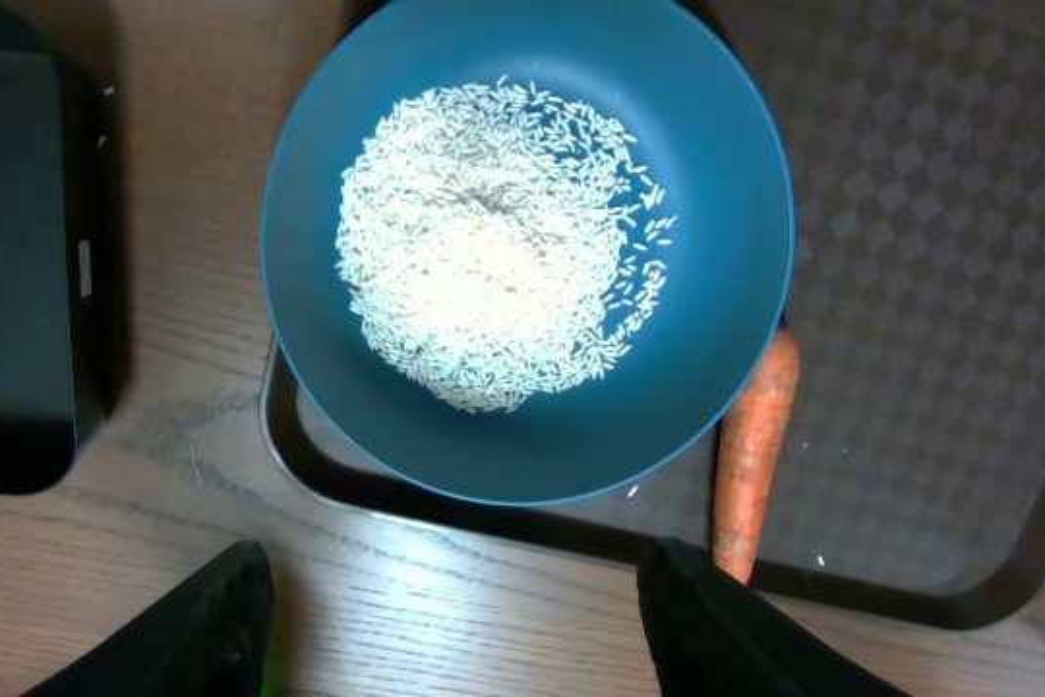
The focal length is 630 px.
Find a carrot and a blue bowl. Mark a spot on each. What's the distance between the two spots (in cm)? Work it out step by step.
Carrot: pixel (755, 423), depth ~ 28.0 cm
Blue bowl: pixel (622, 55), depth ~ 25.1 cm
Gap in the image plane ~ 16.5 cm
Depth gap = 28.0 - 25.1 = 2.9 cm
Distance = sqrt(gap in the image plane**2 + depth gap**2) = sqrt(16.5**2 + 2.9**2) = 16.8 cm
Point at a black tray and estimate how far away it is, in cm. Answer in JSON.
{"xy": [914, 86], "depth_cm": 27.8}
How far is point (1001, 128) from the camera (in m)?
0.285
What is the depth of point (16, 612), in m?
0.306
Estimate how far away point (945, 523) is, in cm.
32.8
